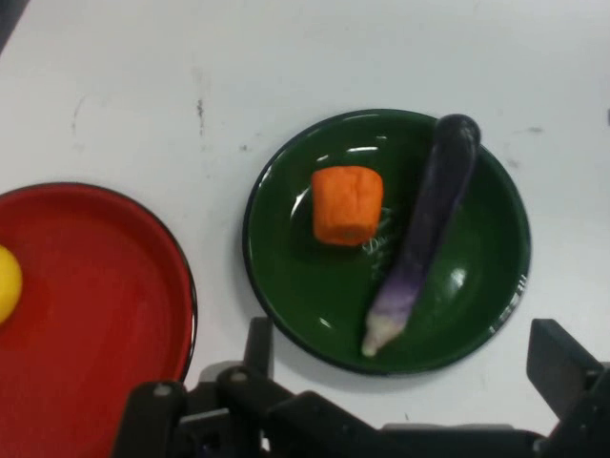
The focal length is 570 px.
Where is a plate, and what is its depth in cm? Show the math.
Pixel: (316, 288)
Opposite edges: (243, 242), (529, 242)
Apparent size = 529 − 243 = 286 px
Actual size ≈ 21.7 cm
Depth = focal length × actual size ÷ apparent size = 570 × 21.7 ÷ 286 = 43.2 cm
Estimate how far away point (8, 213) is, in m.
0.474
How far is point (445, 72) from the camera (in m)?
0.535
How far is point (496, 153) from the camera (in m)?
0.499
